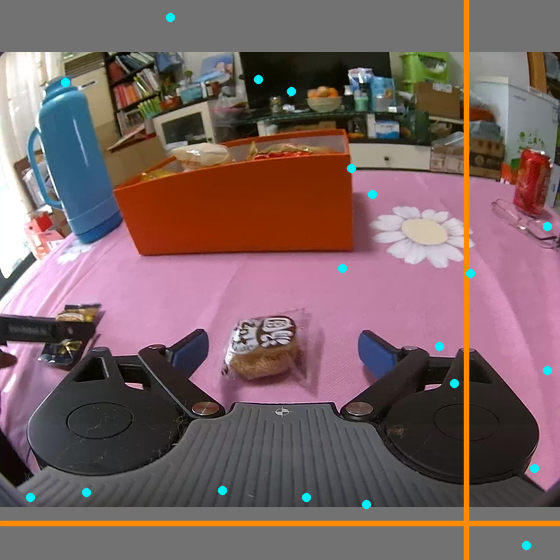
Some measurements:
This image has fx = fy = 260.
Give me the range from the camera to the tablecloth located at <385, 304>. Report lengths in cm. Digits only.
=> 20
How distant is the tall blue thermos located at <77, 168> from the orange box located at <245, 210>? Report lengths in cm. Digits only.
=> 40
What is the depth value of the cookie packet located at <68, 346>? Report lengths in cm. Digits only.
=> 17
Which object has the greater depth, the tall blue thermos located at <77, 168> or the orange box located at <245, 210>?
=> tall blue thermos
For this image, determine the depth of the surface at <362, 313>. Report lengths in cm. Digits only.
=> 20
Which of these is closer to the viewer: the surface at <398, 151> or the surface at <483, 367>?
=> surface at <483, 367>
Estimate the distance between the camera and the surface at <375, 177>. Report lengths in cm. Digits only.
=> 45
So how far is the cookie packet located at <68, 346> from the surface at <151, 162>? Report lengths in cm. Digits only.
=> 158
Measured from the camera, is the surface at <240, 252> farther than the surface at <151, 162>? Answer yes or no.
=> No
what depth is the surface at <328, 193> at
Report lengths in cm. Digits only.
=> 23
